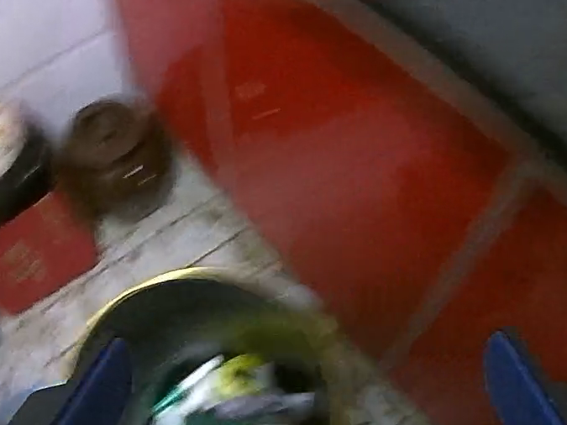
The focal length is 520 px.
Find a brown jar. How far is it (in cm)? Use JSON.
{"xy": [117, 152], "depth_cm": 90.3}
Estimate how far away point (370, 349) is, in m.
0.783
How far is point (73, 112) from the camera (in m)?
1.027
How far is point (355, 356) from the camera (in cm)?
91.6
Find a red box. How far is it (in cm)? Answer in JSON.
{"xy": [38, 250], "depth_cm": 83.6}
